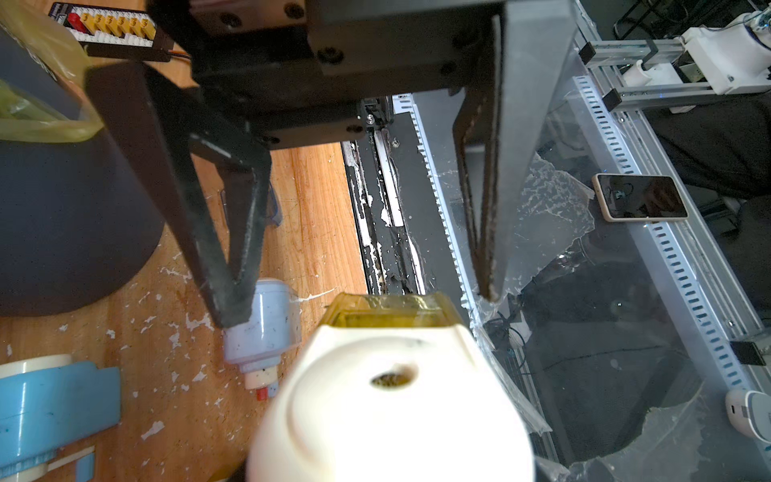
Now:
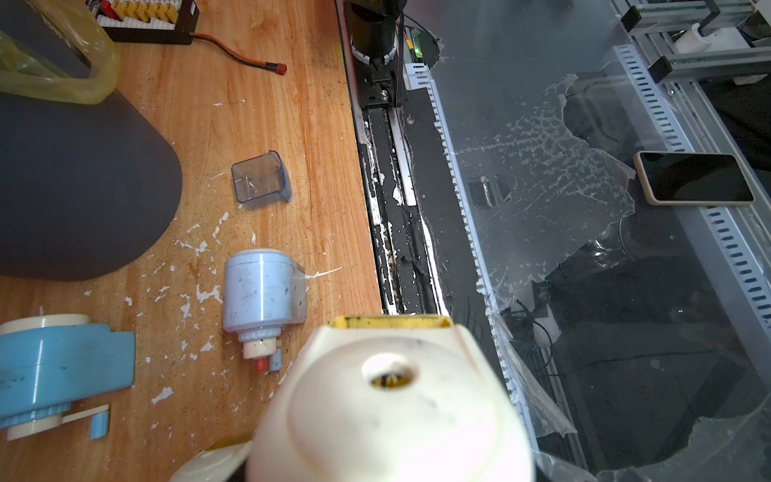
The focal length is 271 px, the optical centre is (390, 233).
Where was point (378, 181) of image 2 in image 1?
[367, 203]
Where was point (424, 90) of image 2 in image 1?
[407, 115]
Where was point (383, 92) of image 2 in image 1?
[369, 116]
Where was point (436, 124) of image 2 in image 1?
[420, 147]
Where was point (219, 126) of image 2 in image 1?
hidden
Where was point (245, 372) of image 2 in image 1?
[241, 399]
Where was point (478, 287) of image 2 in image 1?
[463, 302]
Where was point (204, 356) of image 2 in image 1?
[197, 386]
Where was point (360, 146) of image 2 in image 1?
[348, 168]
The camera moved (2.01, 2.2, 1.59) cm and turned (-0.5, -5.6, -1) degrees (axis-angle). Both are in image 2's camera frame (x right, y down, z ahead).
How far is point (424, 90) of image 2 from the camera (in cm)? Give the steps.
In image 1: (407, 115)
Lens distortion: small, but non-square pixels can throw off triangulation
Depth ~ 40.4 cm
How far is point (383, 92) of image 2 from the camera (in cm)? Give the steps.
In image 1: (369, 116)
Lens distortion: small, but non-square pixels can throw off triangulation
Depth ~ 38.8 cm
